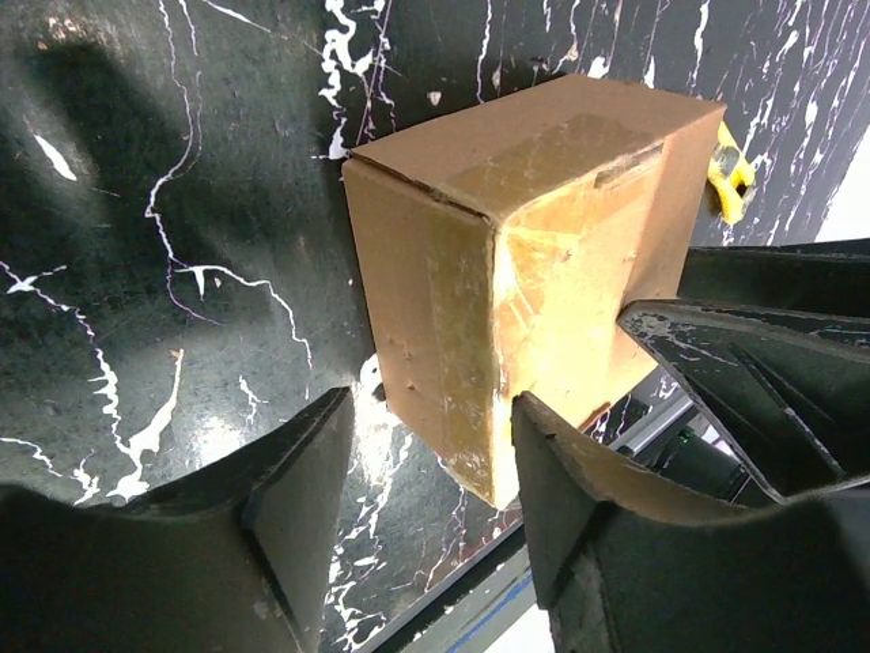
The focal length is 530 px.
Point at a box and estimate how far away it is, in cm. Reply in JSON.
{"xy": [518, 216], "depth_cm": 11.9}
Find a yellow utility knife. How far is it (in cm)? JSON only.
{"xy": [729, 173], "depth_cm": 30.9}
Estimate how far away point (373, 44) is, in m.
0.142
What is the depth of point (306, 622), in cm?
9.7
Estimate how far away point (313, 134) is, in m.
0.143
